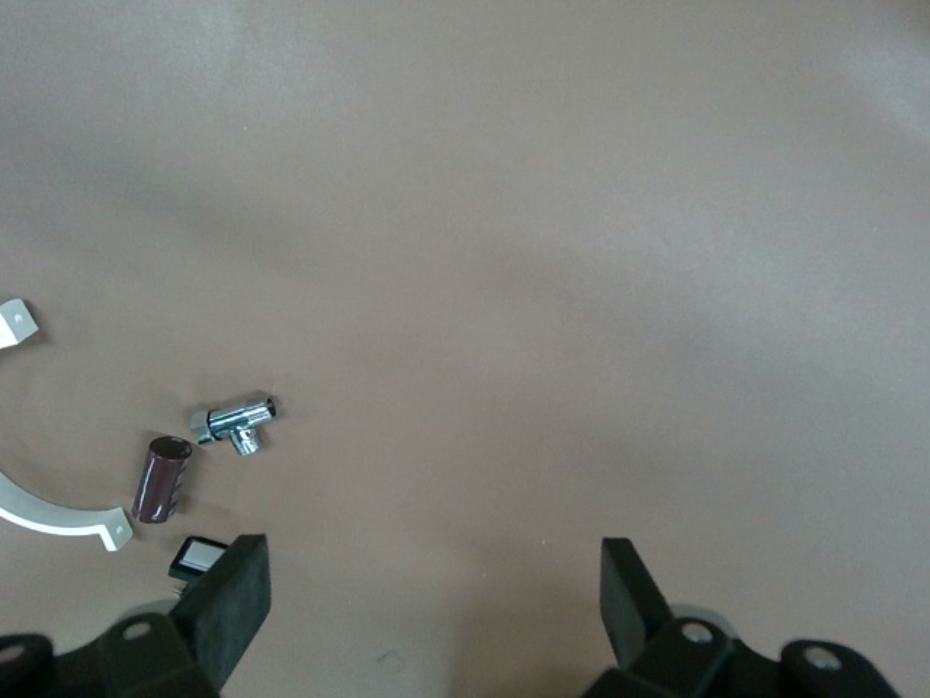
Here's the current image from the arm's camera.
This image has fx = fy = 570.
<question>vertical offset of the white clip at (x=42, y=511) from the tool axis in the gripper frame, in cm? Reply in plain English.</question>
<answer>For the arm to point straight at the white clip at (x=42, y=511), its up/down shift in the tool frame is 8.2 cm down.</answer>
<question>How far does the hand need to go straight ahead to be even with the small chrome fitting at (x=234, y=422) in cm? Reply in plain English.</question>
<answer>Projected onto the approach axis, the distance from the fingertips to the small chrome fitting at (x=234, y=422) comes to 24.5 cm.</answer>
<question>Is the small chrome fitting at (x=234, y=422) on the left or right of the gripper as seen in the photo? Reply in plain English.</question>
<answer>Horizontally, the small chrome fitting at (x=234, y=422) is offset from the gripper to the left.</answer>
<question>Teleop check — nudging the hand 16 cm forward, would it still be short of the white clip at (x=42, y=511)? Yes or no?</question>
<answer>yes</answer>
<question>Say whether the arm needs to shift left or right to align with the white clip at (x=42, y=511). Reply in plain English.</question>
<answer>To bring the tool in line with the white clip at (x=42, y=511), nudge it left.</answer>
